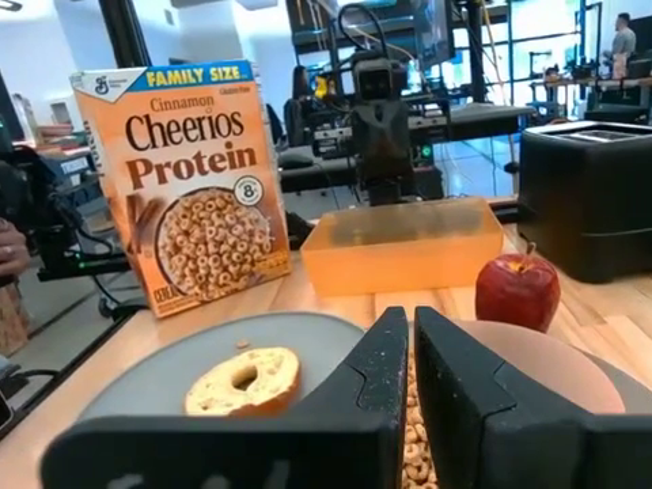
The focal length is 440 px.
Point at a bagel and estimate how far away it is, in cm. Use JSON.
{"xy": [249, 386], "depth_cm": 38.5}
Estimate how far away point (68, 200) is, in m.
0.779
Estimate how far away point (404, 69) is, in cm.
58.1
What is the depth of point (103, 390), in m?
0.405
